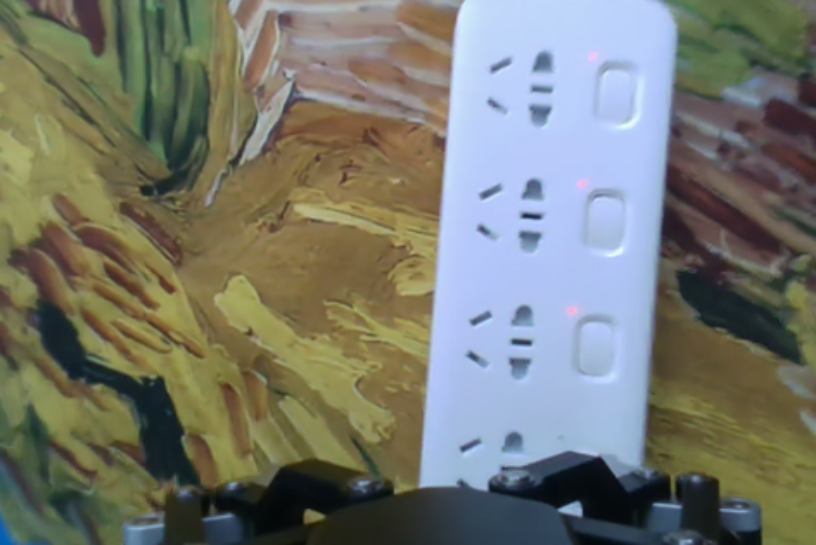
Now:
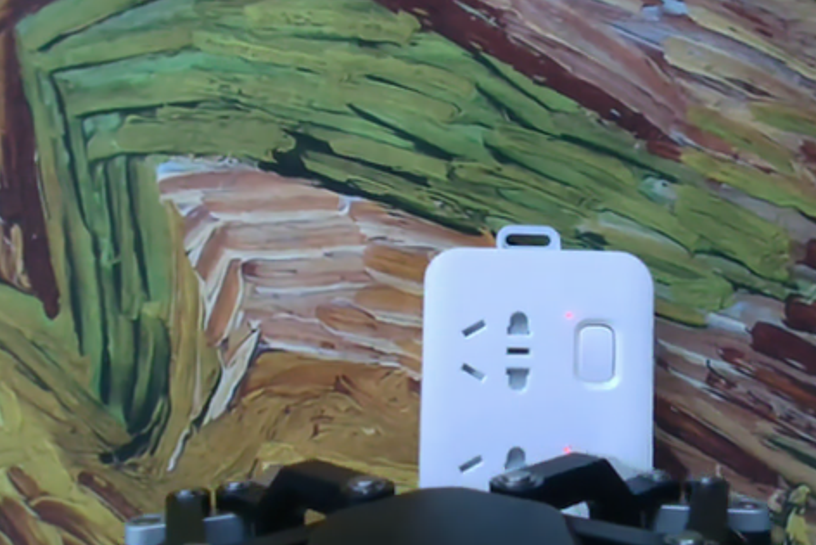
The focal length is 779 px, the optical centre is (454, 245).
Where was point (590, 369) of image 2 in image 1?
[609, 112]
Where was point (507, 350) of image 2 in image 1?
[531, 88]
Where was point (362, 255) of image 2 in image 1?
[395, 10]
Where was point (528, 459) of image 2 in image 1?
[546, 193]
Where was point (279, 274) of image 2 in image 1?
[314, 26]
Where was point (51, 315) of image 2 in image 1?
[97, 54]
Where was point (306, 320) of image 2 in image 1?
[339, 73]
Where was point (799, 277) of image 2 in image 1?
[813, 57]
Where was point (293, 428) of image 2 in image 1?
[323, 174]
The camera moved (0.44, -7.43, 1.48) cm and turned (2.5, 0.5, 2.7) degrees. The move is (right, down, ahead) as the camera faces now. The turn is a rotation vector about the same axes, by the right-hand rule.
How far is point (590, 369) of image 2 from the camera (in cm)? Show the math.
In image 1: (609, 112)
Lens distortion: small
Corrected for the turn = (609, 112) rotated by (-2.5, -0.5, -2.7) degrees = (595, 140)
Disparity in y = 140 - 369 = -229 px
Pixels from centre = 140 - 245 = -105 px
Depth = (focal length × move down - pixels from centre × move ahead) / disparity = (779 × (-7.43) - (-105) × 1.48) / (-229) = (-5787.97 - (-155.4)) / (-229) = -5632.57 / (-229) = 24.6 cm
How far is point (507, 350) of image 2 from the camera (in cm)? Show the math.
In image 1: (531, 88)
Lens distortion: small
Corrected for the turn = (531, 88) rotated by (-2.5, -0.5, -2.7) degrees = (517, 120)
Disparity in y = 120 - 350 = -230 px
Pixels from centre = 120 - 245 = -125 px
Depth = (focal length × move down - pixels from centre × move ahead) / disparity = (779 × (-7.43) - (-125) × 1.48) / (-230) = (-5787.97 - (-185)) / (-230) = -5602.97 / (-230) = 24.4 cm
